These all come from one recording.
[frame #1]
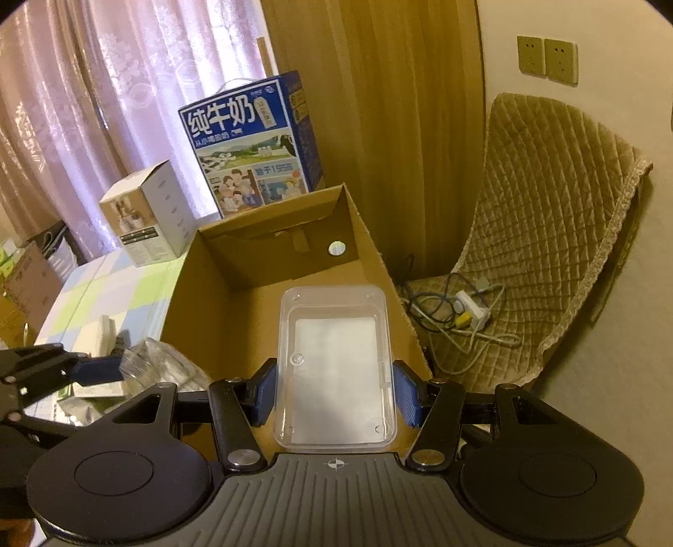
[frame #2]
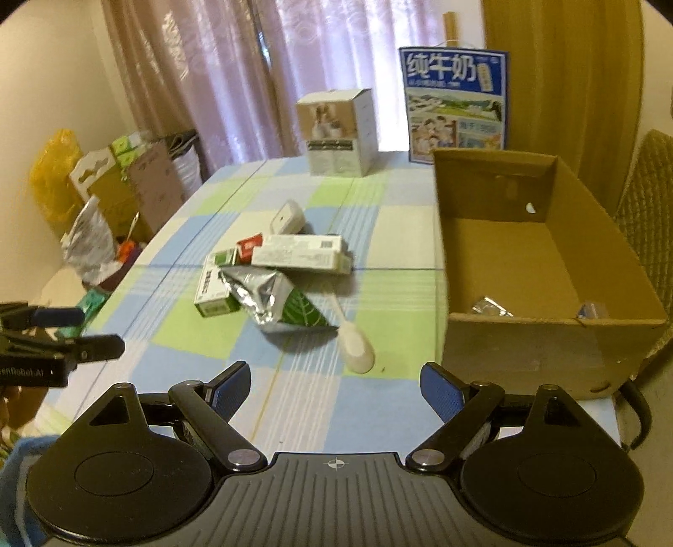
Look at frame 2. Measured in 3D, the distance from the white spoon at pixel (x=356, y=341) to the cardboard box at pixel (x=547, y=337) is 19.9 centimeters.
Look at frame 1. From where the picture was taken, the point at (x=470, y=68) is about 57.4 centimeters away.
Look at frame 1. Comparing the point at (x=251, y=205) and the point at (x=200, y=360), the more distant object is the point at (x=251, y=205).
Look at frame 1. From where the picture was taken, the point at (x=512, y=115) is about 50.5 centimeters away.
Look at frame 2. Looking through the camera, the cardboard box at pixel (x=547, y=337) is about 18.8 centimeters away.
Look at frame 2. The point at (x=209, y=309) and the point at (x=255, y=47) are 140.8 centimeters apart.
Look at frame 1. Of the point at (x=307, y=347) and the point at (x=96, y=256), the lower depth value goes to the point at (x=307, y=347).
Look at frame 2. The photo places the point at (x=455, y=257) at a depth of 42.3 centimeters.
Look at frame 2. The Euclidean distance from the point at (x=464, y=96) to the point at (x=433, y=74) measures 7.6 centimeters.
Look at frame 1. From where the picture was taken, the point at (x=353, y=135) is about 65.6 centimeters away.
